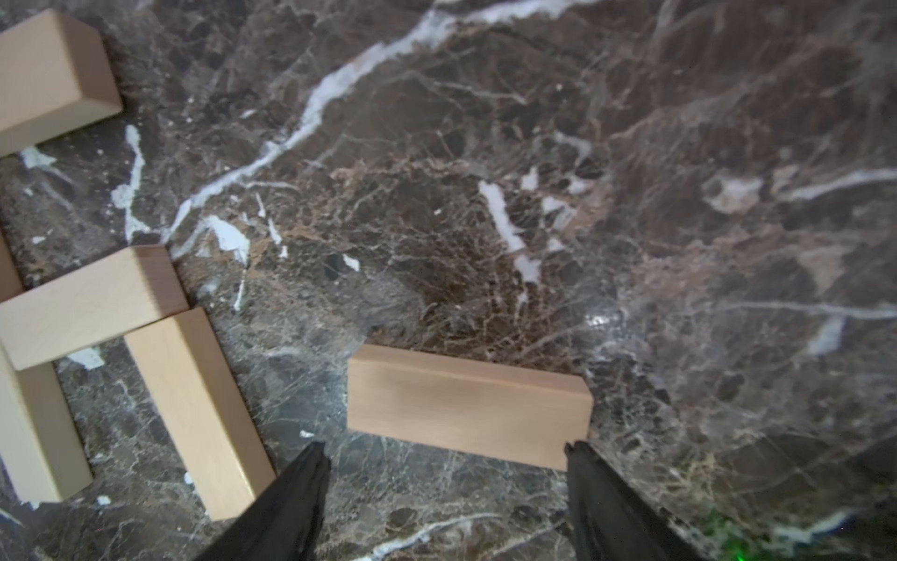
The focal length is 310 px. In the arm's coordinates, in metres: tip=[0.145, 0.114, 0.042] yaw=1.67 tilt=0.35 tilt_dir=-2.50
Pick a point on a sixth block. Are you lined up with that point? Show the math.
Sixth block: at (468, 413)
Spot straight below the gripper: (457, 418)
Offset right in the picture ≈ 0.004 m
Offset up in the picture ≈ 0.003 m
Picture right, in the arm's axes = (cos(yaw), sin(yaw)) = (cos(1.67), sin(1.67)) = (-0.099, 0.995)
Picture up, in the arm's axes = (-sin(yaw), cos(yaw)) = (-0.995, -0.099)
Move = offset right · picture right + offset up · picture up = 0.004 · (-0.099, 0.995) + 0.003 · (-0.995, -0.099) = (-0.003, 0.004) m
Target = tip + move = (0.145, 0.114) + (-0.003, 0.004) = (0.142, 0.118) m
Distance to move = √((-0.003)² + 0.004²) = 0.005 m
Lined up (within 0.02 m)? 0.005 < 0.02, so yes
